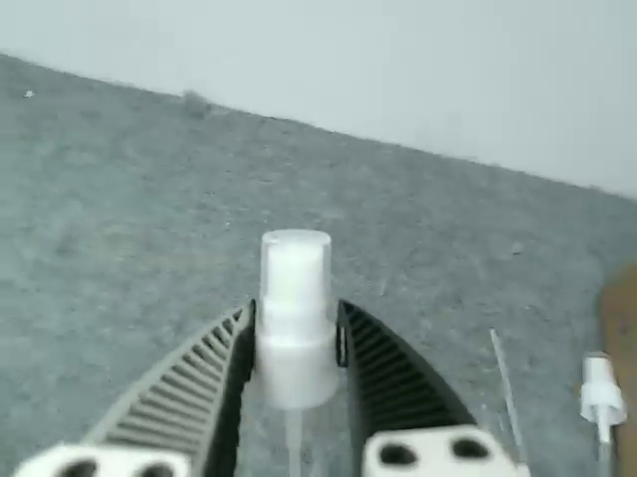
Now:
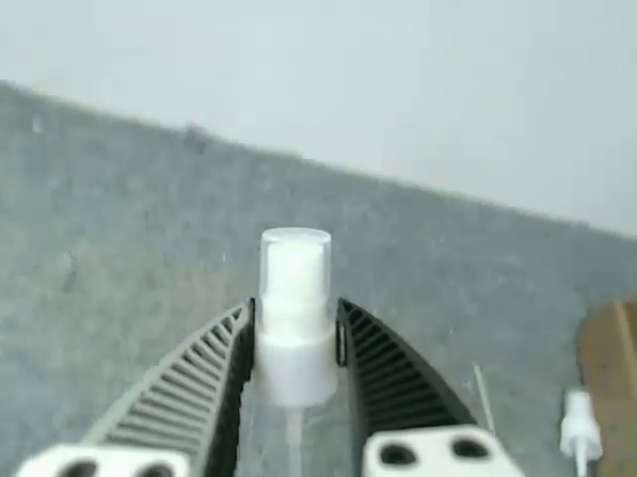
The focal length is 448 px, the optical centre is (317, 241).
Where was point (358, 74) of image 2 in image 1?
[363, 30]
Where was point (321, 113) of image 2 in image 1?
[325, 75]
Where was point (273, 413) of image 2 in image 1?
hidden
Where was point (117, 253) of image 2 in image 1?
[114, 219]
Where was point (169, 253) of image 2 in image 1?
[168, 219]
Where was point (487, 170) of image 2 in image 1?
[499, 133]
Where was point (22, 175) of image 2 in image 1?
[16, 142]
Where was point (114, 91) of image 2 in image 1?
[110, 57]
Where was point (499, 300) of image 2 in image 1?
[512, 265]
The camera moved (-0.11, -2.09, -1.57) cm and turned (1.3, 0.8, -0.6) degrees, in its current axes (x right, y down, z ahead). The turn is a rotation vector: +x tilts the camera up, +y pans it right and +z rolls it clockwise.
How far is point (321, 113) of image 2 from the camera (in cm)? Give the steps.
Same point in image 1: (325, 75)
Lens distortion: small
Without the rotation = (325, 75) rotated by (-1.3, -0.8, 0.6) degrees = (320, 87)
Shift in y = 87 − 113 = -26 px
Pixels from centre = 87 − 241 = -154 px
Depth = (focal length × move down − pixels from centre × move ahead) / shift = (448 × (-2.09) − (-154) × (-1.57)) / (-26) = (-936.32 − 241.78) / (-26) = -1178.1 / (-26) = 45.3 cm
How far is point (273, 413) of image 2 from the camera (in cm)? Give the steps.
Same point in image 1: hidden, so can't triangulate
Depth by eye ≈ 28.8 cm
